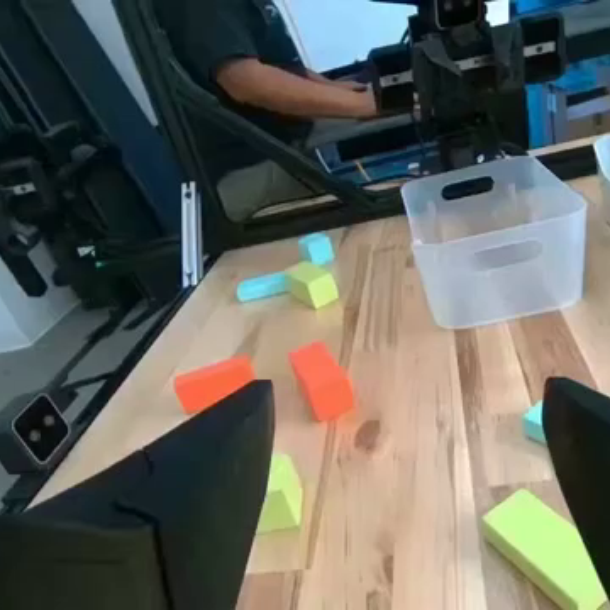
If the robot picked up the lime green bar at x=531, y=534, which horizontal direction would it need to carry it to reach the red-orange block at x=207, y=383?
Left
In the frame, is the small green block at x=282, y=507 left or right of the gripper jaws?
Left
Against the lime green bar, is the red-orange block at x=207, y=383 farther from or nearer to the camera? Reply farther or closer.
Farther
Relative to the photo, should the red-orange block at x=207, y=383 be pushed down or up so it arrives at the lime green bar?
Down
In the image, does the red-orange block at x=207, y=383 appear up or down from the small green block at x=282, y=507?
Up
